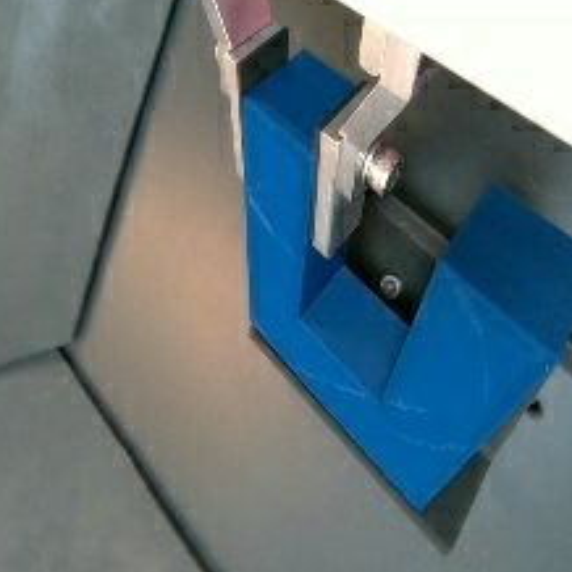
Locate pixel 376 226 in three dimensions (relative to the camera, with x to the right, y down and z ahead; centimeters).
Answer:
(4.6, -2.3, 21.0)

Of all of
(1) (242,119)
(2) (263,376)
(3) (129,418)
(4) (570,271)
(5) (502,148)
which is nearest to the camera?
(4) (570,271)

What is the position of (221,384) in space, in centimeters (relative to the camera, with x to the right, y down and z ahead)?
(-4.3, 4.9, 27.4)

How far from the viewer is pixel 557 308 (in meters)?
0.098

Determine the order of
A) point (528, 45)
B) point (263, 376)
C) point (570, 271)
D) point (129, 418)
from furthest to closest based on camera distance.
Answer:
1. point (129, 418)
2. point (263, 376)
3. point (570, 271)
4. point (528, 45)

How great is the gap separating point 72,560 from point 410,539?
9.05 inches

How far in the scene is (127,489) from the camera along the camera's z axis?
0.304 m

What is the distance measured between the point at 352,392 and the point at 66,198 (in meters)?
0.240

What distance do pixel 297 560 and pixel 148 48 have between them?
0.878 feet

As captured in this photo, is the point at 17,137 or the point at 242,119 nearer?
the point at 242,119

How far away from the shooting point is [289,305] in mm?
169

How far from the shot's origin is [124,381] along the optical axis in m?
0.317

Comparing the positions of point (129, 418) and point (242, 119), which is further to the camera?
point (129, 418)

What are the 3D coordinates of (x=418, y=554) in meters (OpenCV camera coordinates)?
(0.071, 0.109, 0.223)

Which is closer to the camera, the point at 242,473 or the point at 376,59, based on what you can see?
the point at 376,59

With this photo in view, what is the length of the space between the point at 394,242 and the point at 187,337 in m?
0.152

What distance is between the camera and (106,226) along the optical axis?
1.029 ft

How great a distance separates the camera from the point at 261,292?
0.181 m

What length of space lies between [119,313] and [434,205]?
23.6 cm

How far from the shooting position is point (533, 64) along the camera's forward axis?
0.062 metres

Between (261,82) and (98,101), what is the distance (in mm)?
192

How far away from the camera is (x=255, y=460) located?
266 millimetres

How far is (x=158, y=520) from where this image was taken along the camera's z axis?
0.975ft
